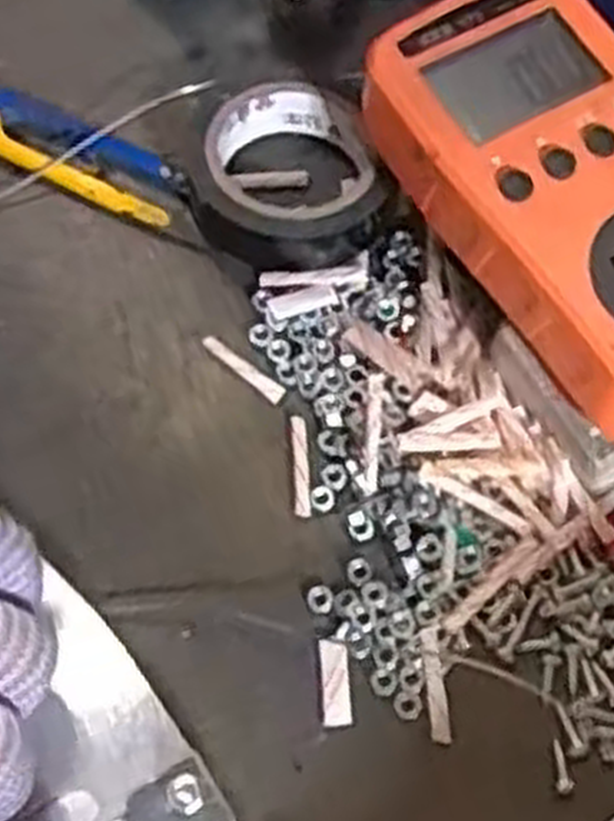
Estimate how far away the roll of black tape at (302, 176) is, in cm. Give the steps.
Opposite edges: (190, 184), (389, 184)
True span ~ 6.0 cm
Apparent span = 389 - 190 = 199 px
Focal length ~ 1140 px
Depth = focal length * true span / apparent span = 1140 * 6.0 / 199 = 34.4 cm
